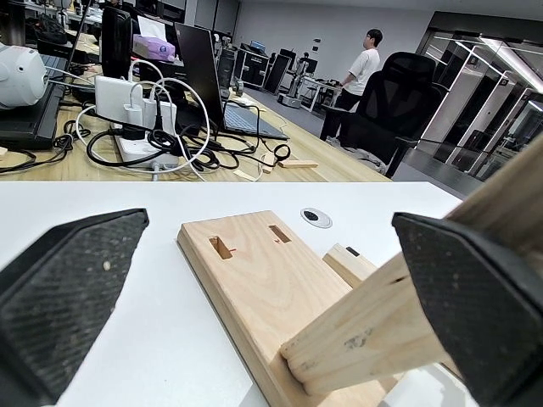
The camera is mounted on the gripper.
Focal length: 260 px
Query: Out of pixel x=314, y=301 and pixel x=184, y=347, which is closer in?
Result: Pixel x=184, y=347.
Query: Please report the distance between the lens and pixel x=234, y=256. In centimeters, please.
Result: Around 27.6 cm.
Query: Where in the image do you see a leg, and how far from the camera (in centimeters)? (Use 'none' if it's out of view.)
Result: x=382, y=331, 12.0 cm
